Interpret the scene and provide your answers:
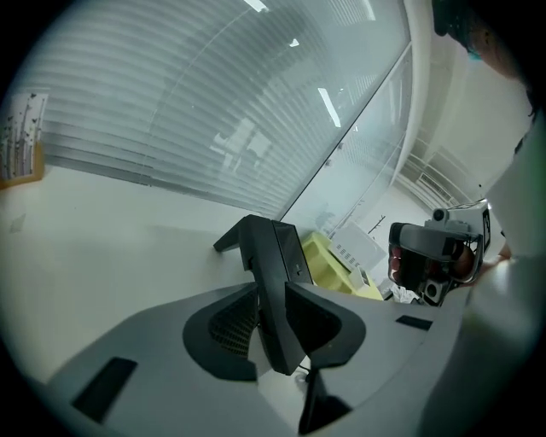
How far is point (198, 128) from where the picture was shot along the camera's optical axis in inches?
8.55

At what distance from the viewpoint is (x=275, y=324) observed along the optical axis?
0.11 m

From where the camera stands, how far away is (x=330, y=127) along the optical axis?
404mm

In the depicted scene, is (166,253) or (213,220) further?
(213,220)

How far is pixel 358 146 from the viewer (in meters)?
0.57

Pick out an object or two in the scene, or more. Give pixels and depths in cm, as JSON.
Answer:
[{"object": "handset", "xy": [271, 291], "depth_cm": 13.1}]

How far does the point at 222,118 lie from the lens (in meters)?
0.23

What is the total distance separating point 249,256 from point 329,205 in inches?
33.03

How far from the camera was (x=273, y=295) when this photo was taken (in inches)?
5.07

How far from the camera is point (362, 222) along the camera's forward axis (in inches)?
112.23

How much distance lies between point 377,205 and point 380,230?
0.64m

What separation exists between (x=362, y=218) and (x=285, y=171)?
2976mm

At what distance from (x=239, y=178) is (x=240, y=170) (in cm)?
2.7

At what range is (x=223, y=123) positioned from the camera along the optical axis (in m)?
0.24

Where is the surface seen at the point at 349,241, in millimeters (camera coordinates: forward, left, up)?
(708, -461, -137)

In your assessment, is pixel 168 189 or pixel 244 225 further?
pixel 168 189

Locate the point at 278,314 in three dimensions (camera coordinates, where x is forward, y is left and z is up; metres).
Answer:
(0.118, -0.006, -0.101)

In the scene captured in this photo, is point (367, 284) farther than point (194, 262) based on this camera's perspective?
Yes
